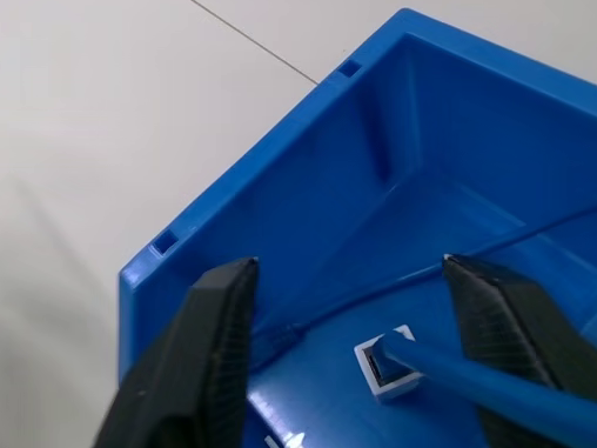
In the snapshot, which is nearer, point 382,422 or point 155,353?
point 155,353

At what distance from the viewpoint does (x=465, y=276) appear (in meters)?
0.09

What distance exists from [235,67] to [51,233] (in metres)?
0.15

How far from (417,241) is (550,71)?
0.291 feet

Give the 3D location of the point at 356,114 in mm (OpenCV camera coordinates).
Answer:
(21, -40, 168)

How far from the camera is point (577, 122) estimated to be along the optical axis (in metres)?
0.13

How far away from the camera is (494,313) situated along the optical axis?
74mm

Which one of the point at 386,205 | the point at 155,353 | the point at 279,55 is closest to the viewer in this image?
the point at 155,353

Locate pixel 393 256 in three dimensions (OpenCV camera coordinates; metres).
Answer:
(0.042, 0.015, 0.204)

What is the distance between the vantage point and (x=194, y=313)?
7.3cm

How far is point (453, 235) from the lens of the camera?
19.7cm

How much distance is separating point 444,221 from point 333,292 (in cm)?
5.7

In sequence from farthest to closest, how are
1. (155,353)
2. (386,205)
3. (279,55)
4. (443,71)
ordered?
(279,55) → (386,205) → (443,71) → (155,353)

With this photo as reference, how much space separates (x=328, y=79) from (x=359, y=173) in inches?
1.74

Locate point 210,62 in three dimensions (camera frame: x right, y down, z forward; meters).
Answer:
(-0.058, -0.107, 0.309)

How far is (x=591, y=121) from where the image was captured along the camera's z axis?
0.12 meters

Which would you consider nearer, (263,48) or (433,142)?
(433,142)

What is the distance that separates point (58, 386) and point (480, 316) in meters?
0.23

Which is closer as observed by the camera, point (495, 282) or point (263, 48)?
point (495, 282)

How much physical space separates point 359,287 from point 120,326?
99mm

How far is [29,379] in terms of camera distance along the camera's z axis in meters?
0.24

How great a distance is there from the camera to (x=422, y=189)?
0.685 feet

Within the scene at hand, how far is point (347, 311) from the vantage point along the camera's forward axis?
0.20 meters
